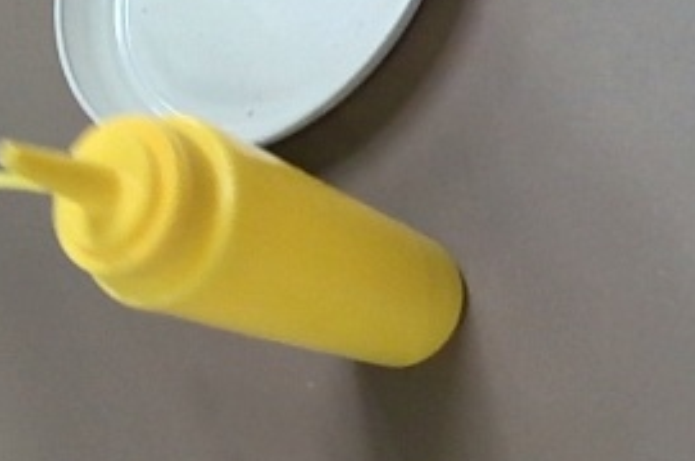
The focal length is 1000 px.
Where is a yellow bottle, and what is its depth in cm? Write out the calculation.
Pixel: (270, 254)
Opposite edges: (167, 314), (248, 145)
Apparent size = sqrt((248 - 167)^2 + (314 - 145)^2) = 187 px
Real size ≈ 4.4 cm
Distance from the camera = focal length * real size / apparent size = 1000 * 4.4 / 187 = 23.5 cm
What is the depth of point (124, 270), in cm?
22.0
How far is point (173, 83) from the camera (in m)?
0.424
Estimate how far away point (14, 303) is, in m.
0.452
